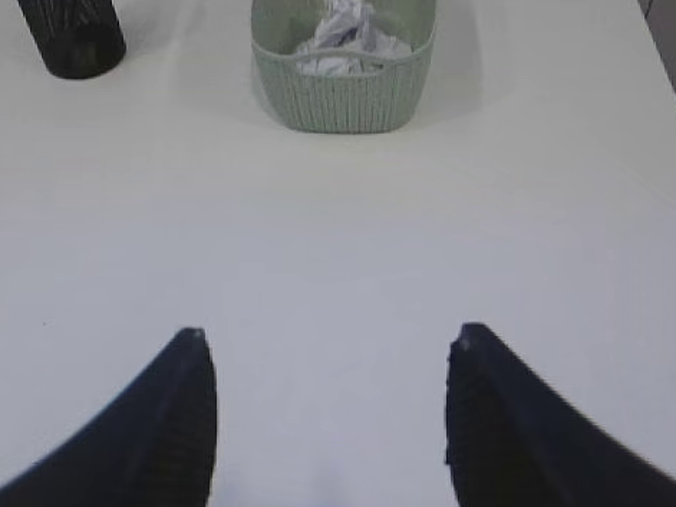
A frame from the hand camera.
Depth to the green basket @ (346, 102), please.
0.568 m.
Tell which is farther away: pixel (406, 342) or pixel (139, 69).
Pixel (139, 69).
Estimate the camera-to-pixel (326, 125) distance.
0.601 m.
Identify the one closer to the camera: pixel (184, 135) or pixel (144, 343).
Pixel (144, 343).
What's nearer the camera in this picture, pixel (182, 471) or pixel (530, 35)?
Pixel (182, 471).
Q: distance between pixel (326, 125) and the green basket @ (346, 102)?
0.039 m.
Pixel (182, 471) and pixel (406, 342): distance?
0.400 m.
